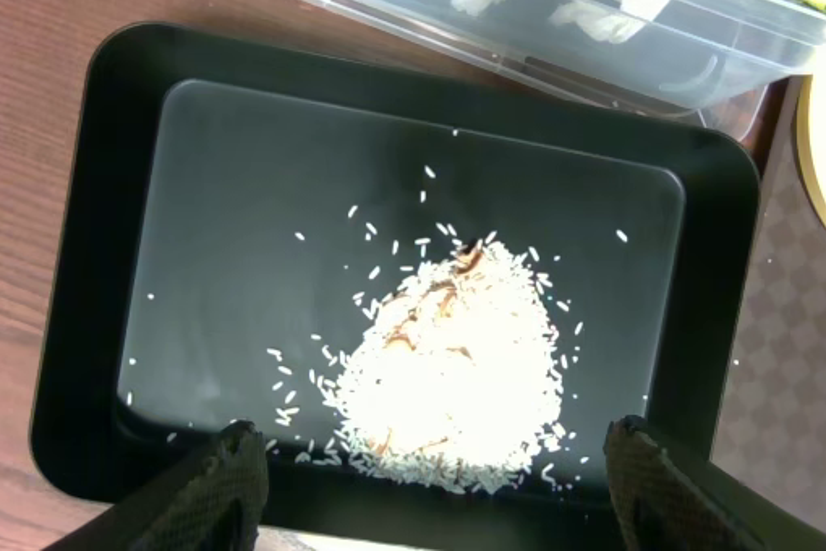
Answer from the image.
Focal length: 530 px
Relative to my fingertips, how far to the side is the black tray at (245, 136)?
3.3 in left
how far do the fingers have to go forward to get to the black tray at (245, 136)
6.6 in
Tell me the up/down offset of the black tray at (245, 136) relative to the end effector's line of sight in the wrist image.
0.7 in up
